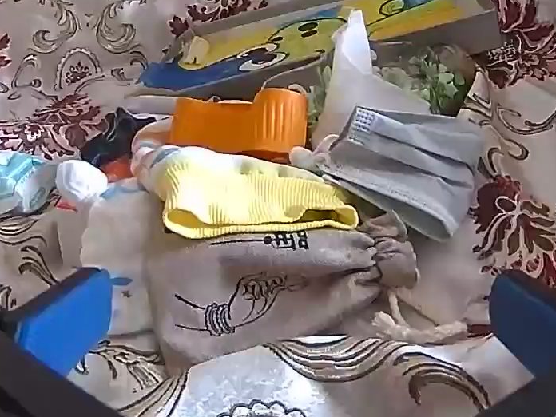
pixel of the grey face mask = <404, 168>
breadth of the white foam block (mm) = no white foam block in view
